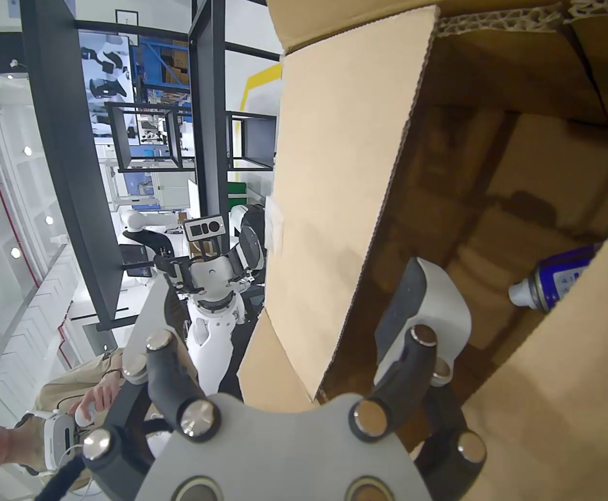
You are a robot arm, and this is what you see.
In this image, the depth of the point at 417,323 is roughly 8 centimetres.
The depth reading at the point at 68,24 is 48 centimetres.
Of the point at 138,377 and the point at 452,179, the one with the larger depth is the point at 452,179.
